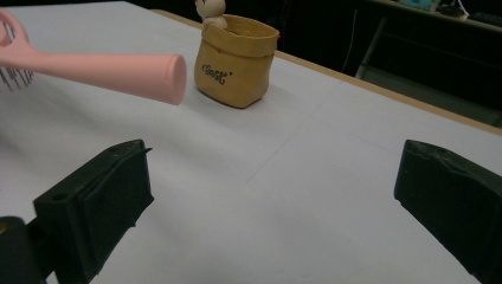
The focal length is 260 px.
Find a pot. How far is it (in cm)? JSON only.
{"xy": [237, 58], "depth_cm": 24.3}
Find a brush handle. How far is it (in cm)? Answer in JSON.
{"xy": [113, 73], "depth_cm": 15.2}
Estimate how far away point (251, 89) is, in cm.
26.7
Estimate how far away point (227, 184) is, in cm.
18.8
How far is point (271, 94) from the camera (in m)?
0.32
